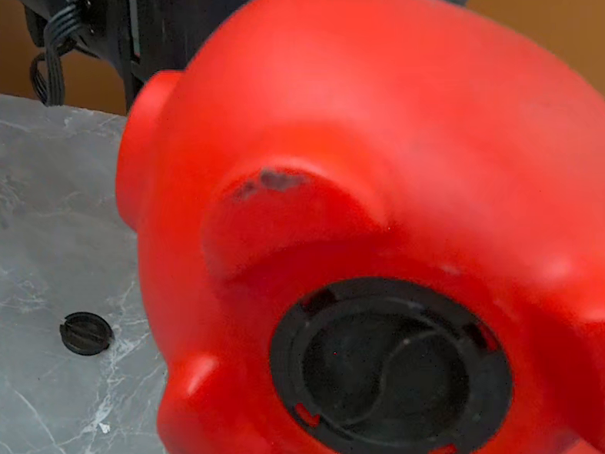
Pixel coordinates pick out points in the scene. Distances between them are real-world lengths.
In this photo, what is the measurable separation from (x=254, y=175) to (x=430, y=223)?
0.025 m

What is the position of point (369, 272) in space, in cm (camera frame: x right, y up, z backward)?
(1.0, -0.7, -7.5)

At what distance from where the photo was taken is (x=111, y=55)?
19.9 cm

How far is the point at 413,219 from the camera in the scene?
73 millimetres

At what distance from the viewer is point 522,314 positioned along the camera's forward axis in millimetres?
72

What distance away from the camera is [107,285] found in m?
0.413

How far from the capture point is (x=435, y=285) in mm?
74

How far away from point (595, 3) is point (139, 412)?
0.615 metres

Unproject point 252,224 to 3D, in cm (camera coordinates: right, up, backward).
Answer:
(-0.7, 0.0, -7.4)

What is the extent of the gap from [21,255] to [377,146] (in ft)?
1.295

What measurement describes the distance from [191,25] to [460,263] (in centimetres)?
13.2

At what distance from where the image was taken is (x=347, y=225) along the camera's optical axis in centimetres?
7.1

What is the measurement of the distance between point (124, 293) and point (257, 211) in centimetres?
37.3

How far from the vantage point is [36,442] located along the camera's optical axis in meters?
0.286

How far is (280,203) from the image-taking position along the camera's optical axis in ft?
0.235

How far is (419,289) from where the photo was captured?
0.075 metres

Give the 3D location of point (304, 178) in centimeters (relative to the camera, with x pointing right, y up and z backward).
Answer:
(0.0, 0.5, -7.0)
